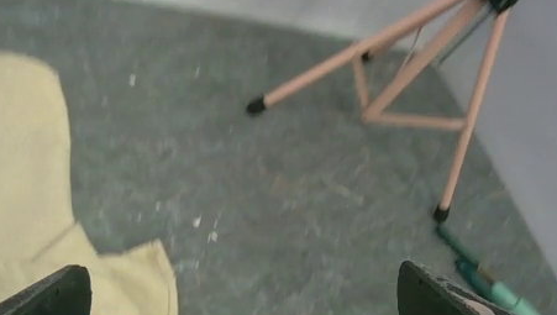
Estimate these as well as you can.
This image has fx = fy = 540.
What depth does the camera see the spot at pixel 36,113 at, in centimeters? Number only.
56.2
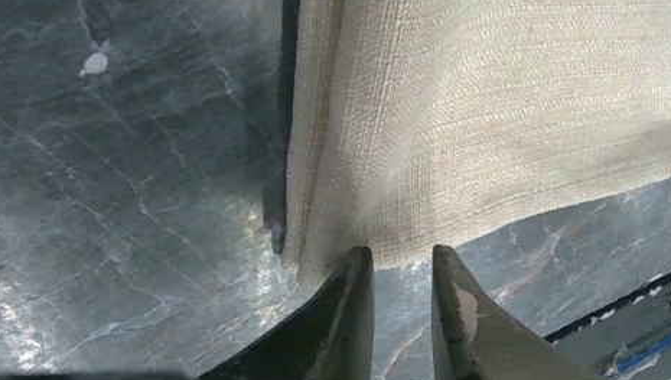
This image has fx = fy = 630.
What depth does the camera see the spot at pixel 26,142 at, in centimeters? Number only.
11.3
